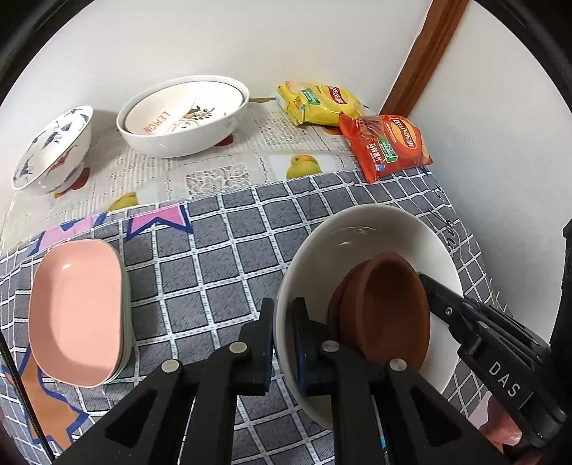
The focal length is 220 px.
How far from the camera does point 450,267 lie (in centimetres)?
11.1

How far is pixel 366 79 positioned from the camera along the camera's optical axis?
393mm

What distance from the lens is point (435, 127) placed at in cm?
40.1

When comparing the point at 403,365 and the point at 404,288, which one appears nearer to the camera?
the point at 403,365

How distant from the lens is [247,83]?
0.34m

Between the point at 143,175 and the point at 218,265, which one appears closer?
the point at 218,265

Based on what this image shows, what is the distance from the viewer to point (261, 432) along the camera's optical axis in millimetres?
149

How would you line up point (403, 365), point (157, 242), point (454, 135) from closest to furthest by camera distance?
1. point (403, 365)
2. point (157, 242)
3. point (454, 135)

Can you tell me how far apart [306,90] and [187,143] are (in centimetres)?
22.9

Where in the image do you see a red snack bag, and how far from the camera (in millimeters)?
(386,142), 286 millimeters

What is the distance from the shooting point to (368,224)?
0.12 m

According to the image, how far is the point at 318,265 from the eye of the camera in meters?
0.11

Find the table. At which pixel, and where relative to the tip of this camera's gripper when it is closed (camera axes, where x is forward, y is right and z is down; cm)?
(200, 167), offset (12.3, -10.4, -13.8)

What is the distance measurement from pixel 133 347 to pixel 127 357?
0.061ft

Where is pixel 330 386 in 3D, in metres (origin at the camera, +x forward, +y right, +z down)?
(0.064, 0.017, 0.048)

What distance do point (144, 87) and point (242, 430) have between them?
0.50 m

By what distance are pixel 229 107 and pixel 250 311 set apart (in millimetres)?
294

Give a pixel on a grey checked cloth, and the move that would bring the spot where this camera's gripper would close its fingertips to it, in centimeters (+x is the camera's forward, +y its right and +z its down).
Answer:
[229,257], offset (8.8, -5.4, -2.6)

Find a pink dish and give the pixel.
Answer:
[75, 311]

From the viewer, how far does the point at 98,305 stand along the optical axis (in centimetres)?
15.4

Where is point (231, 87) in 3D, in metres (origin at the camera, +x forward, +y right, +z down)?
(0.273, -0.082, -0.257)

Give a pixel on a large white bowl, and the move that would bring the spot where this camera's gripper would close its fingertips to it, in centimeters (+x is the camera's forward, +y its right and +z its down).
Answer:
[182,114], offset (16.1, -16.8, -26.1)

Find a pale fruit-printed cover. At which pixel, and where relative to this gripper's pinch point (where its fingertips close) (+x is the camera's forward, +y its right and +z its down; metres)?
(250, 167), offset (0.139, -0.041, -0.140)
